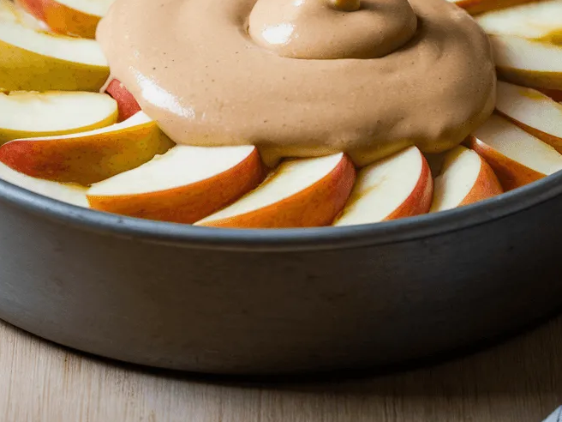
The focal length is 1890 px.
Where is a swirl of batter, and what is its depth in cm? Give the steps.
Position in the image: (290, 92)
Endpoints: (98, 33), (493, 92)
Span in pixels = √((493 − 98)² + (92 − 33)²) = 399 px
Physical span ≈ 12.0 cm
Distance from the camera = focal length × physical span / span in pixels = 1890 × 12.0 / 399 = 56.8 cm
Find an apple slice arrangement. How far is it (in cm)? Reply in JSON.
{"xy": [125, 164], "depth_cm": 56.1}
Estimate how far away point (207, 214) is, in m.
0.54
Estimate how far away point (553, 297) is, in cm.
53.6
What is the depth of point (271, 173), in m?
0.55
